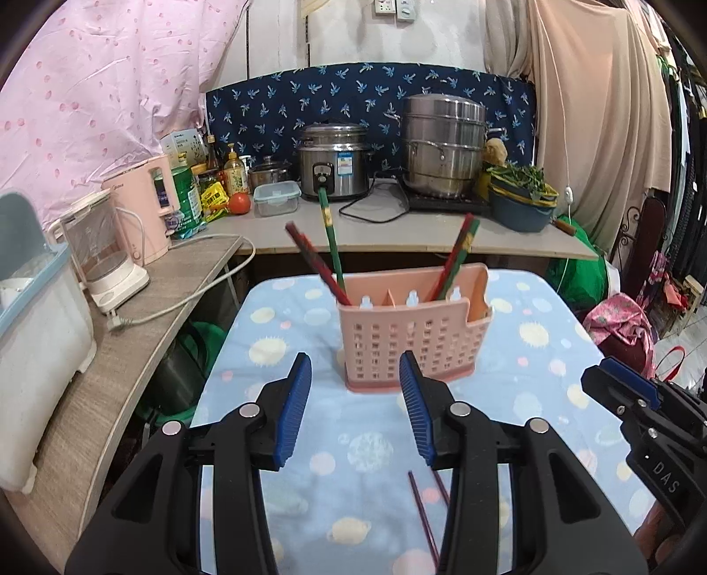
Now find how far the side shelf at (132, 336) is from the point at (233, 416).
approximately 41.7 cm
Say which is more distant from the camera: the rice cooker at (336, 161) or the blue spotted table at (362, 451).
the rice cooker
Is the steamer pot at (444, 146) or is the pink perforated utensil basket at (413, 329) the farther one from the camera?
the steamer pot
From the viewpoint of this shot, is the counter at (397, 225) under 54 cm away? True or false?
false
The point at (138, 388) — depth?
approximately 25.9 cm
